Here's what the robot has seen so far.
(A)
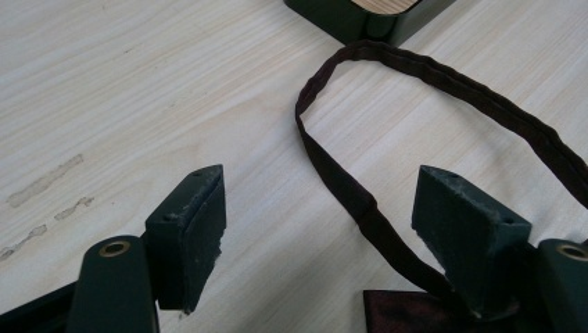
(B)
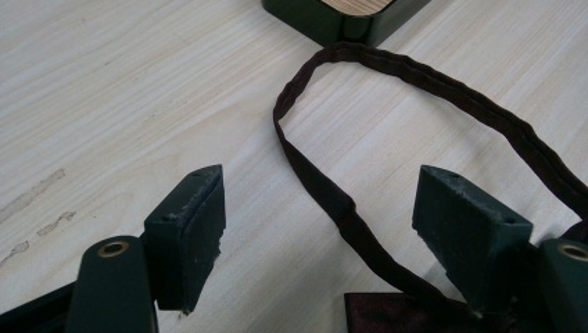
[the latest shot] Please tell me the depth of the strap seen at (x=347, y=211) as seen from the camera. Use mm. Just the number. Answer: 144
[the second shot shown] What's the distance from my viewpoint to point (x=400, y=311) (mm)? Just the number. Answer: 122
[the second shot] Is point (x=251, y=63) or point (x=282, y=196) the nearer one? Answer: point (x=282, y=196)
